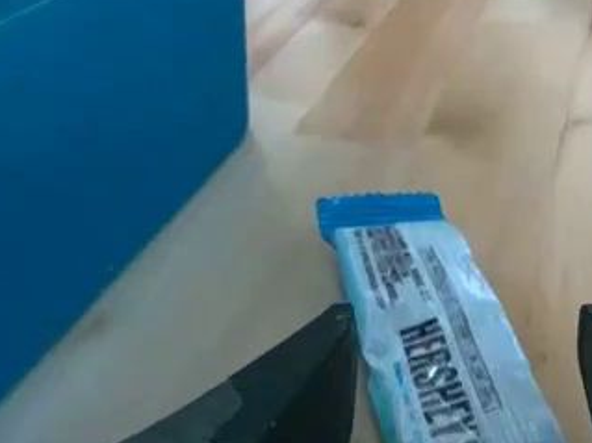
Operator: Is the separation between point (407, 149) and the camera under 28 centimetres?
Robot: yes
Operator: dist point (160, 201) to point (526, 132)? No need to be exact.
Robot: A straight line from point (160, 201) to point (526, 132) would be 11 centimetres long.
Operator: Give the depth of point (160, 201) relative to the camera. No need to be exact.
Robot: The z-distance from the camera to point (160, 201) is 17 centimetres.
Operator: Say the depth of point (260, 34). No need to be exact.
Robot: Looking through the camera, point (260, 34) is about 27 centimetres away.
